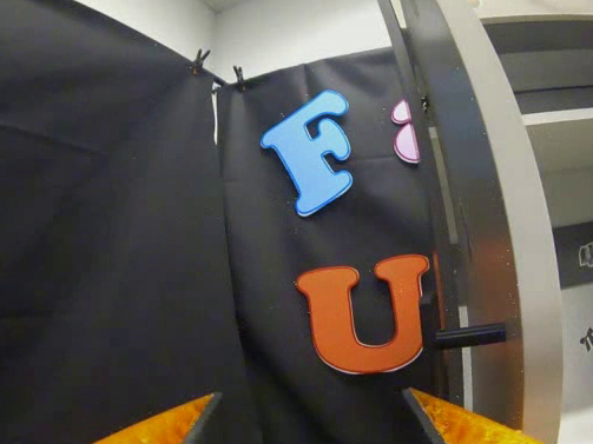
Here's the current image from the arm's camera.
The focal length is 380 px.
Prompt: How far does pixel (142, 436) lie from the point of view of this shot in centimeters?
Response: 10.4 cm from the camera.

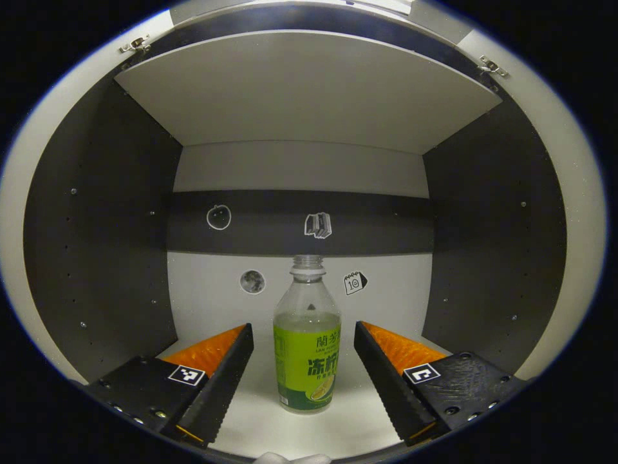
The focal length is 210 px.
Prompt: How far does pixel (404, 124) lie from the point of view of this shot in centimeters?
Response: 25.3 cm from the camera.

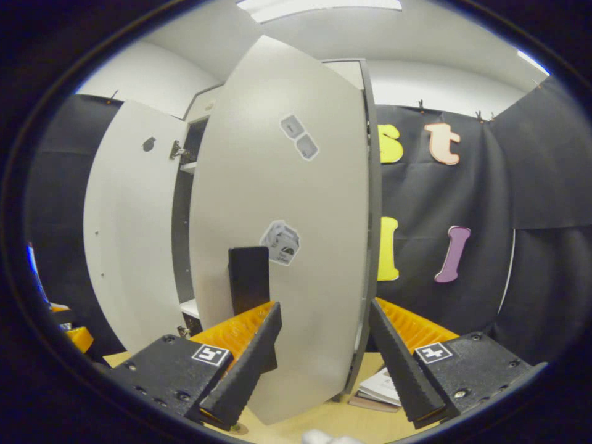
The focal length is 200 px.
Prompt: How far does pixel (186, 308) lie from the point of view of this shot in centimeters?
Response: 45.4 cm from the camera.

